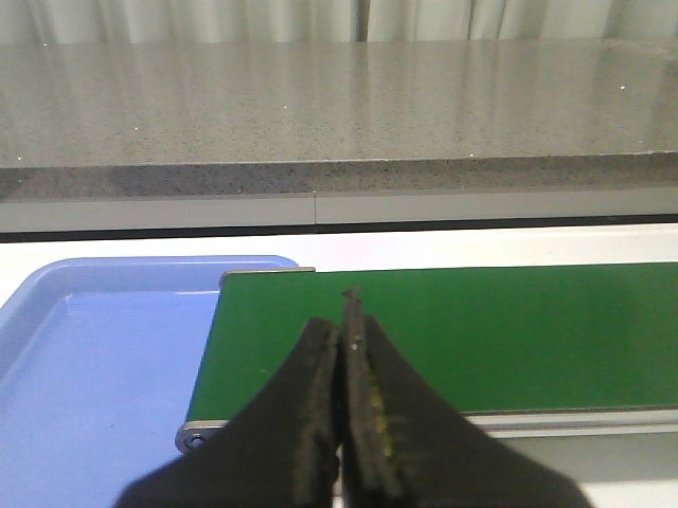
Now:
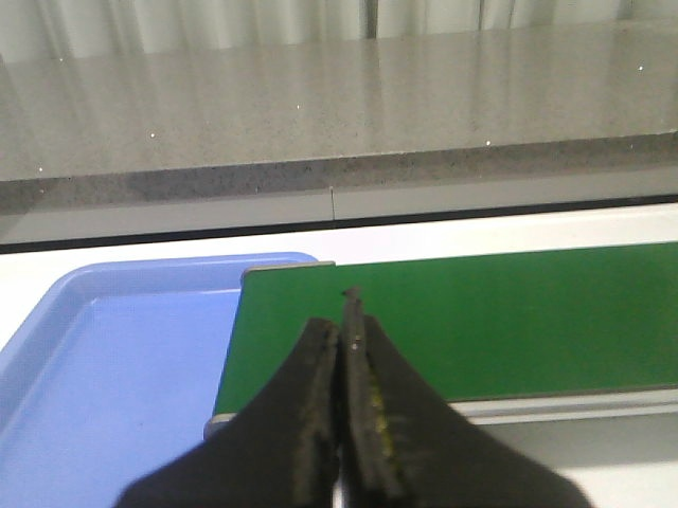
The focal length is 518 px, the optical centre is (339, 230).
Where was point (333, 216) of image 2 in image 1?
[314, 221]
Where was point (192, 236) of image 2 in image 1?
[172, 233]
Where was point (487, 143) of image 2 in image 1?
[471, 155]
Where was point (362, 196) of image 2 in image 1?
[345, 201]
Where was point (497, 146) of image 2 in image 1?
[480, 159]
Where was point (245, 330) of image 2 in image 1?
[222, 335]
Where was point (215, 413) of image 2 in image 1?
[188, 419]
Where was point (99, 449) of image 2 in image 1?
[68, 448]
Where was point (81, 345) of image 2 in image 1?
[53, 341]
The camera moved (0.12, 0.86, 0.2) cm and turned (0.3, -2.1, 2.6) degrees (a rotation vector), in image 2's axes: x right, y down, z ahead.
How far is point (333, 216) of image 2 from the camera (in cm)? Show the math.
Match in image 1: (314, 221)
Lens distortion: small
With the camera's turn undone = (314, 221) rotated by (-0.3, 2.1, -2.6) degrees = (333, 224)
Parallax in y = 224 - 216 = 8 px, too small to triangulate
Depth by eye: about 61.8 cm
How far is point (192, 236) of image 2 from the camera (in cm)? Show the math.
Match in image 1: (172, 233)
Lens distortion: small
With the camera's turn undone = (172, 233) rotated by (-0.3, 2.1, -2.6) degrees = (193, 243)
Parallax in y = 243 - 236 = 7 px, too small to triangulate
Depth by eye: about 62.8 cm
